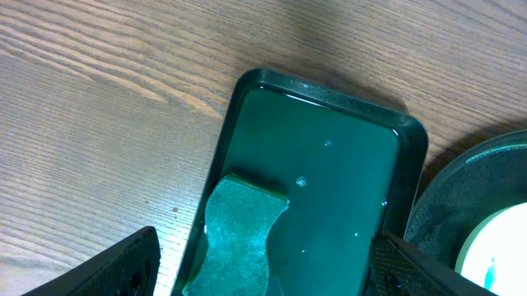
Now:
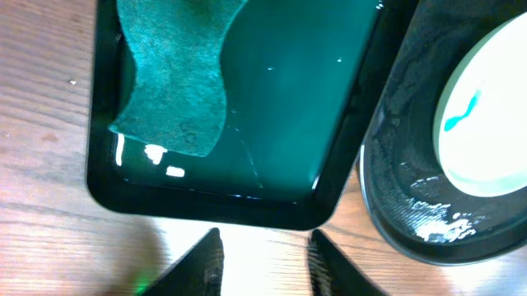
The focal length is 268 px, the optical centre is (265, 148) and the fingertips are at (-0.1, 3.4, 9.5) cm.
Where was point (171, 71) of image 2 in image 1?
[232, 253]
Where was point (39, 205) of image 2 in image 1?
out of view
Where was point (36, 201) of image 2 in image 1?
out of view
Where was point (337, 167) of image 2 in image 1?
out of view
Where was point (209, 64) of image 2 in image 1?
[259, 246]
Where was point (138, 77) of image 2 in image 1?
[208, 253]
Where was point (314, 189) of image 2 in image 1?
out of view
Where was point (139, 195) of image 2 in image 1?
out of view
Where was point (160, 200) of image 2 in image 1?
out of view
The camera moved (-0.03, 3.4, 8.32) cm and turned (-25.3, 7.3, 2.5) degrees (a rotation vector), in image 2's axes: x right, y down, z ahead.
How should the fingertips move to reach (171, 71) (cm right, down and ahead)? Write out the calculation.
Match in image 1: (232, 253)
Lens distortion: small
Without the rotation = (232, 253) rotated by (25.3, -7.3, -2.5) degrees = (202, 132)
Disparity in y = 132 - 71 = 61 px
Pixels from centre = 132 - 148 = -16 px
Depth = (focal length * move down - pixels from centre * move ahead) / disparity = (268 * 3.4 - (-16) * 8.32) / 61 = (911.2 - (-133.12)) / 61 = 1044.32 / 61 = 17.1 cm
Right of the camera = (x - centre x) * depth / focal length = (171 - 265) * 17.1 / 268 = -6.0 cm
Down from the camera = (y - centre y) * depth / focal length = (71 - 148) * 17.1 / 268 = -4.9 cm
Offset = (right, down, depth) - fingertips = (-6.0, -4.9, 17.1) - (-0.1, 3.4, 9.5) = (-5.9, -8.3, 7.6) cm
Between the fingers? no
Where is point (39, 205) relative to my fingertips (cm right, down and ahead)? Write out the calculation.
Match in image 1: out of view, so can't triangulate
Depth ~ 21.4 cm
Right of the camera ~ -18.3 cm
Down from the camera ~ 4.7 cm
Offset = (right, down, depth) - fingertips = (-18.3, 4.7, 21.4) - (-0.1, 3.4, 9.5) = (-18.2, 1.3, 11.9) cm
Between the fingers? no
